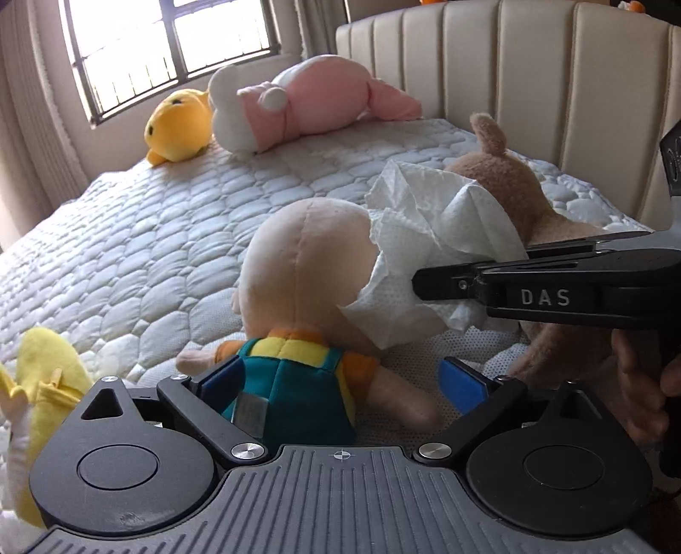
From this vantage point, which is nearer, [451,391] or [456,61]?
[451,391]

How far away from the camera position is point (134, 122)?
5.122ft

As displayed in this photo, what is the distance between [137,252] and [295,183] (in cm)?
30.3

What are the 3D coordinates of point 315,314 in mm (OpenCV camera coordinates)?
(-16, 21, 193)

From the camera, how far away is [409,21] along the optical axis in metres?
0.656

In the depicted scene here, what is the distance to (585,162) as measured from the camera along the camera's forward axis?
40.8 centimetres

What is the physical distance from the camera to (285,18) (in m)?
1.529

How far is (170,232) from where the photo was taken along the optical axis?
0.486 metres

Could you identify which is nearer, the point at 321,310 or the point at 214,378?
the point at 214,378

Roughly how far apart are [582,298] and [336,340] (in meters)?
0.139

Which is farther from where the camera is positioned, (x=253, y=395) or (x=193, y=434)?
(x=253, y=395)

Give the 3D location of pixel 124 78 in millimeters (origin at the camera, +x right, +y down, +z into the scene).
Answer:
(-1423, -1330, 1403)

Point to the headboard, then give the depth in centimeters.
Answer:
(532, 98), 45.7 centimeters

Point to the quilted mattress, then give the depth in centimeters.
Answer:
[141, 239], 49.9 centimeters

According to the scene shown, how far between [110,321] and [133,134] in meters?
1.931

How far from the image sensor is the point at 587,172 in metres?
0.412

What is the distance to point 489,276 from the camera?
0.127 m

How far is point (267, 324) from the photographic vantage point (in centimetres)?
20.6

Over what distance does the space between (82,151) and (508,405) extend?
2.438 metres
